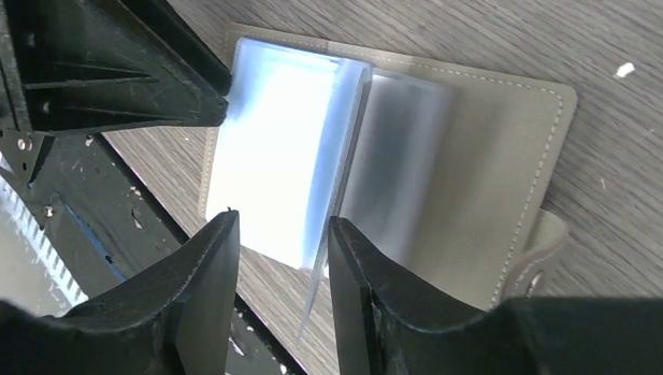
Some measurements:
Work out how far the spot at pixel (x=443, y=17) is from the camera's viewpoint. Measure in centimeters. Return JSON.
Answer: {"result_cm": 18.1}
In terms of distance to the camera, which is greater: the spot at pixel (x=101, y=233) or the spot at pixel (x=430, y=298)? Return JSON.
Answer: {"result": "spot at pixel (x=101, y=233)"}
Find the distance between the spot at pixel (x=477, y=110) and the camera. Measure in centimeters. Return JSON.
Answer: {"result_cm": 18.0}
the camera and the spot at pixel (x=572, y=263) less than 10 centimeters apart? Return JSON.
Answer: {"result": false}
